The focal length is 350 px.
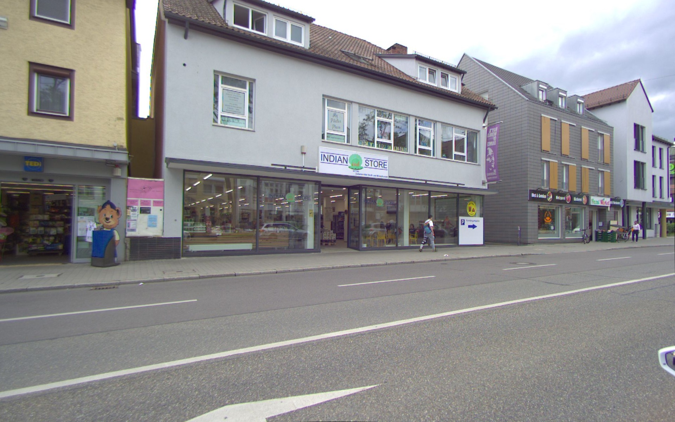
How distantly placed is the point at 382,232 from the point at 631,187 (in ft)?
87.5

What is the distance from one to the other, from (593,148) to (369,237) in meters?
20.9

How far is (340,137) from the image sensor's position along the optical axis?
51.4ft

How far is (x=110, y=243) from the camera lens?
10291 mm

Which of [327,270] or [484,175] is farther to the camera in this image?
[484,175]

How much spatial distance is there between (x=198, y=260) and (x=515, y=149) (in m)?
20.6

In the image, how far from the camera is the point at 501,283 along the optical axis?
304 inches

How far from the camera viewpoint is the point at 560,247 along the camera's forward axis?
1913 centimetres

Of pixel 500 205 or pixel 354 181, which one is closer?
pixel 354 181

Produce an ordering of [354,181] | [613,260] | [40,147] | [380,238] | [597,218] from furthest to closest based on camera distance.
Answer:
[597,218] → [380,238] → [354,181] → [613,260] → [40,147]

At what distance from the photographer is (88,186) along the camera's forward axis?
11.0 metres

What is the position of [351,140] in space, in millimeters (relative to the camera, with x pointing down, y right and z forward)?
(-3206, 533, 15799)

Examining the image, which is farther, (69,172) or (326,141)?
(326,141)

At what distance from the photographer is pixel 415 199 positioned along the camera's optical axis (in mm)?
23297

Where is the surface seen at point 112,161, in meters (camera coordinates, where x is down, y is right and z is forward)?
(-1.57, -7.18, 10.92)

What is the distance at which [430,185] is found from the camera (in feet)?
57.9

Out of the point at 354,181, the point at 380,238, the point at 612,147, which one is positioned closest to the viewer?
the point at 354,181

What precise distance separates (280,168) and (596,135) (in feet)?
89.7

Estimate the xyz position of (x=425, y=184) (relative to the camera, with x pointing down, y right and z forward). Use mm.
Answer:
(-1376, 4237, 17094)

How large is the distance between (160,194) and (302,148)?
555cm

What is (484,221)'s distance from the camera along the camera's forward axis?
24737 mm

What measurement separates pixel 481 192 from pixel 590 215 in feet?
46.0

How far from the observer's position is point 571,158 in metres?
25.1
